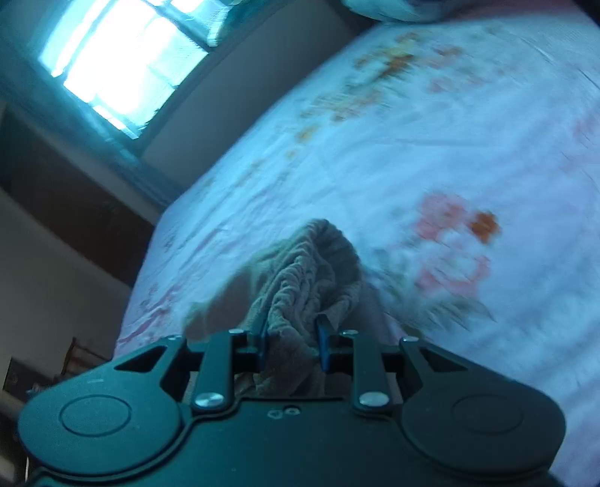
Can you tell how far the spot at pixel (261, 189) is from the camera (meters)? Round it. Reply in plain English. Depth: 0.59 m.
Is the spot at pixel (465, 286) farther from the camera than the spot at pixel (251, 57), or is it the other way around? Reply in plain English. The spot at pixel (251, 57) is further away.
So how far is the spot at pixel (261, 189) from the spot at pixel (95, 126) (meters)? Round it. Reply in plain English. The distance is about 1.58 m.
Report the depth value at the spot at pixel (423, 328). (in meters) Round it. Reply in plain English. It's 0.20 m away.
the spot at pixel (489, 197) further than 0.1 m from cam Yep.
